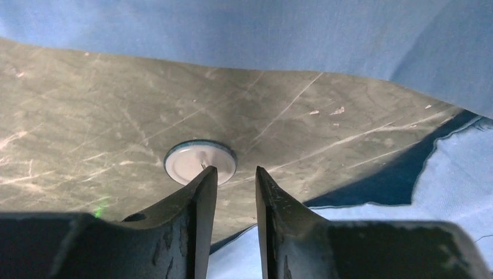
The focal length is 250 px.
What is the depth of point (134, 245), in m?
0.05
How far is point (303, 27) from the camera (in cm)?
8.9
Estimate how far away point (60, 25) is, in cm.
8.3
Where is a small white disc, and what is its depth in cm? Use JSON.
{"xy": [200, 160], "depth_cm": 14.7}
